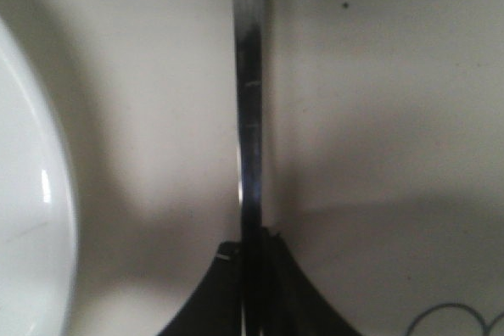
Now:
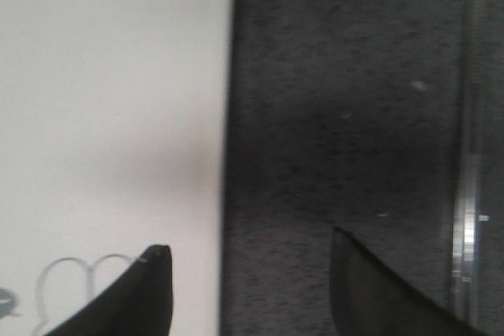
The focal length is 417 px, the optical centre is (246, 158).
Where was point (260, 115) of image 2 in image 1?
out of view
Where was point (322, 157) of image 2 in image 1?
out of view
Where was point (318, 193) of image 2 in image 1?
out of view
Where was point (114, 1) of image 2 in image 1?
out of view
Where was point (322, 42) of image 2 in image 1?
out of view
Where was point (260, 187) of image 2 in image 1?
out of view
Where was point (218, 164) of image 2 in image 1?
out of view
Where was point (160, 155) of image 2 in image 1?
out of view
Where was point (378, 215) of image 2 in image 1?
out of view
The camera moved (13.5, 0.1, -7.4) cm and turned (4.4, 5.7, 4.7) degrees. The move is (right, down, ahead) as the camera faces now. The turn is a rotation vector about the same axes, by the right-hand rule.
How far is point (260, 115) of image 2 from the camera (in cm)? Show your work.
Same point in image 1: out of view, so can't triangulate
Depth ≈ 20.3 cm
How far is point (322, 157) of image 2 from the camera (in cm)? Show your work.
Same point in image 1: out of view, so can't triangulate
Depth ≈ 20.7 cm
